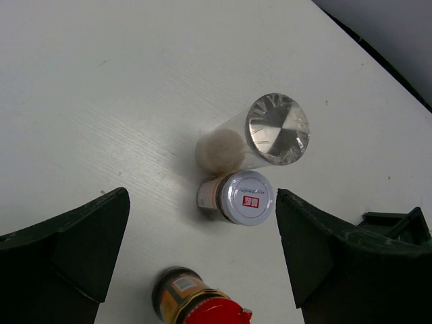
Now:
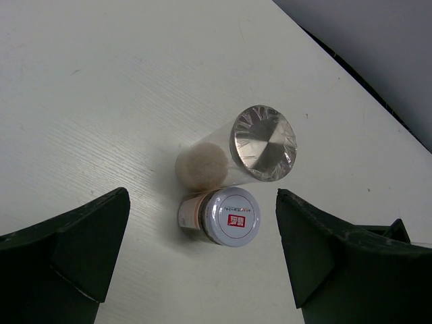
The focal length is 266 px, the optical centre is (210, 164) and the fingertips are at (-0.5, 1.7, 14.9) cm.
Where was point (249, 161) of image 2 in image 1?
[262, 146]
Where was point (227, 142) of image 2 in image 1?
[242, 128]
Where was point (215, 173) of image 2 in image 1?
[232, 157]
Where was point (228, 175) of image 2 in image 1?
[244, 159]
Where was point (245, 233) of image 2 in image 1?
[259, 213]
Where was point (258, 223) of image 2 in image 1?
[272, 204]
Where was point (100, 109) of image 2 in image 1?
[126, 97]
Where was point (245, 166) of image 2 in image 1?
[258, 150]
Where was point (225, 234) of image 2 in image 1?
[240, 214]
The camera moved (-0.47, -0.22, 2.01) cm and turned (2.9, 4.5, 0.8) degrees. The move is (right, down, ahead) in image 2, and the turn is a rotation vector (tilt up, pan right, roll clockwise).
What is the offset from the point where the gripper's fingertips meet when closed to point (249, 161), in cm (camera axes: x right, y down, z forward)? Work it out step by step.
Same point in image 1: (262, 146)
Lens distortion: small
With the camera's turn undone = (262, 146) rotated by (-2.9, -4.5, -0.8) degrees = (240, 159)
Shift in x = 240 - 249 = -9 px, too small to triangulate
Depth ≈ 22.1 cm
Right of the camera = (x - centre x) · depth / focal length = (249 - 210) · 22.1 / 266 = 3.2 cm
Down from the camera = (y - centre y) · depth / focal length = (161 - 164) · 22.1 / 266 = -0.2 cm
From the fingertips = (right, down, depth) - fingertips = (3.2, -0.2, 22.1) - (-0.5, 1.7, 14.9) = (3.7, -1.9, 7.2) cm
Between the fingers? no
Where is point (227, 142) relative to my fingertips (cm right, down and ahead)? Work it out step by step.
Same point in image 1: (242, 128)
Lens distortion: small
With the camera's turn undone = (242, 128) rotated by (-2.9, -4.5, -0.8) degrees = (220, 142)
Shift in x = 220 - 227 = -7 px, too small to triangulate
Depth ≈ 22.8 cm
Right of the camera = (x - centre x) · depth / focal length = (227 - 210) · 22.8 / 266 = 1.5 cm
Down from the camera = (y - centre y) · depth / focal length = (142 - 164) · 22.8 / 266 = -1.9 cm
From the fingertips = (right, down, depth) - fingertips = (1.5, -1.9, 22.8) - (-0.5, 1.7, 14.9) = (2.0, -3.6, 7.9) cm
Between the fingers? no
